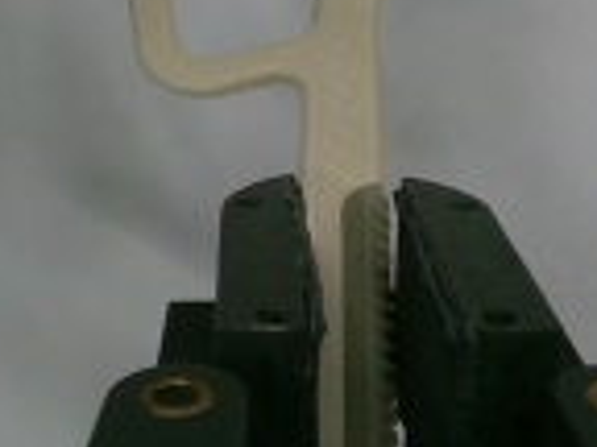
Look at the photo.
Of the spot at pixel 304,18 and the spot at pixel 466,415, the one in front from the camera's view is the spot at pixel 466,415.
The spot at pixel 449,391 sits 8cm from the camera.
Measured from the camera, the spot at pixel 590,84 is 18cm away.
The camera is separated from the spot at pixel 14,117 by 18cm.
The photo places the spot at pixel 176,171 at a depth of 17cm.
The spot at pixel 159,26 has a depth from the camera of 19cm.
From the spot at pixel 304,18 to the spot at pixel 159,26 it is 3cm.
